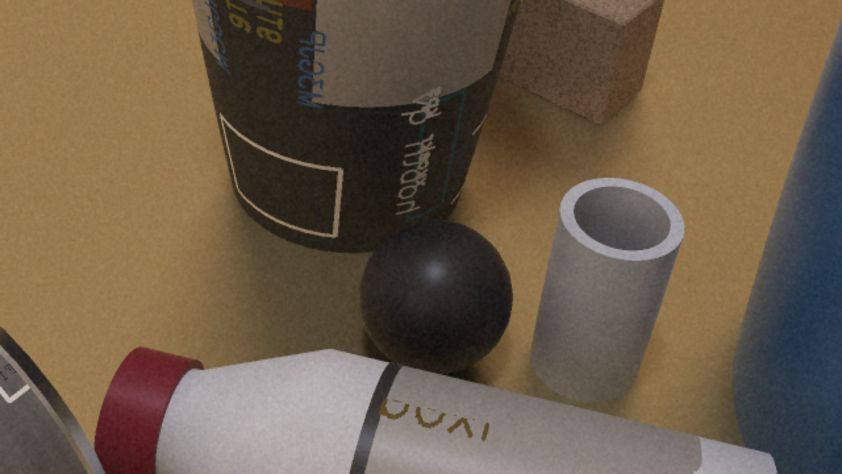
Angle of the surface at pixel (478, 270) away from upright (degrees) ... 55°
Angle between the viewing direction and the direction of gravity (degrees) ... 48°
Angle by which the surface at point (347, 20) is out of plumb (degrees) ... 5°
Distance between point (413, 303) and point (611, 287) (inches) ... 1.9 in
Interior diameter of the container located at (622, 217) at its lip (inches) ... 0.9 in
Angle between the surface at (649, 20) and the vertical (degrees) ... 0°
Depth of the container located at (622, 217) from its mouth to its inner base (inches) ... 1.9 in
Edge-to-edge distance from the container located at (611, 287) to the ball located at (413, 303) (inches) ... 0.3 in
